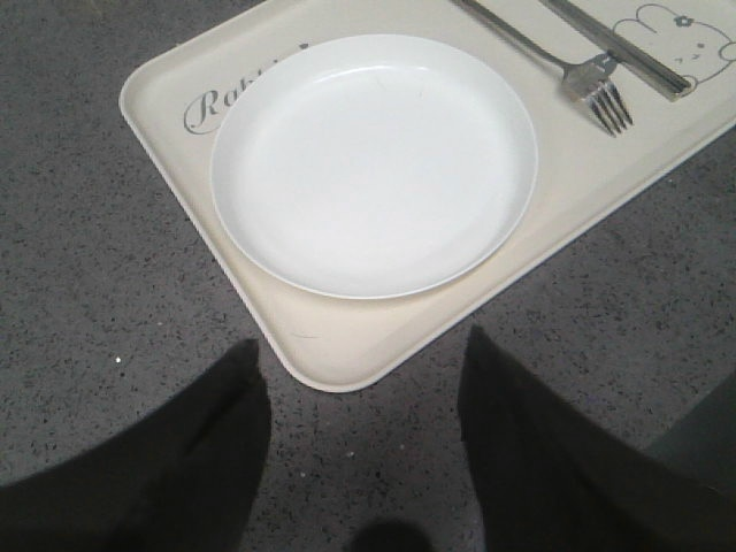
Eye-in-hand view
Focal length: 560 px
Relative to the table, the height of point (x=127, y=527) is 20.6 centimeters.
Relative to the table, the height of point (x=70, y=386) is 0.0 centimeters.
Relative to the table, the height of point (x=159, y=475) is 20.0 centimeters.
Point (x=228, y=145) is 1.6 centimeters above the table.
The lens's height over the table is 27.1 centimeters.
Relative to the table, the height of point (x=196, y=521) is 18.5 centimeters.
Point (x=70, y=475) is 20.1 centimeters above the table.
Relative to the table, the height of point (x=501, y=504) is 16.5 centimeters.
